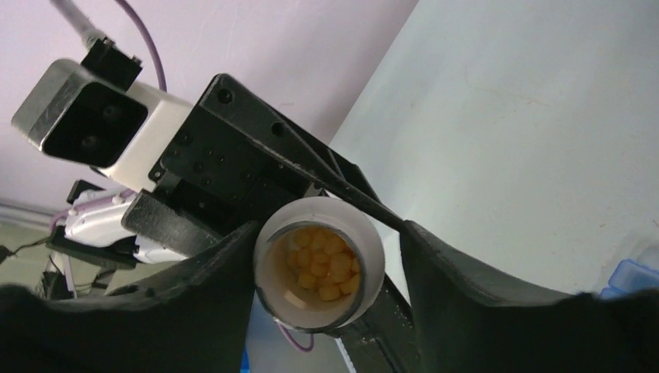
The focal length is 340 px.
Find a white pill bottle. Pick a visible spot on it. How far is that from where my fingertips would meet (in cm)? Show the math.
Where the fingertips would meet: pixel (331, 226), depth ≈ 14.9 cm
White pill bottle: pixel (308, 315), depth ≈ 12.3 cm
Forward = object depth − fingertip depth = 12.3 − 14.9 = -2.6 cm
Right of the fingertips ≈ -0.8 cm
Down from the fingertips ≈ 3.0 cm
Straight-line distance = √(forward² + right² + down²) = √((-2.6)² + (-0.8)² + 3.0²) = 4.0 cm
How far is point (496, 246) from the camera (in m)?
0.395
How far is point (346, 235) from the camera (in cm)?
11.4
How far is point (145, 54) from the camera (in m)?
0.587
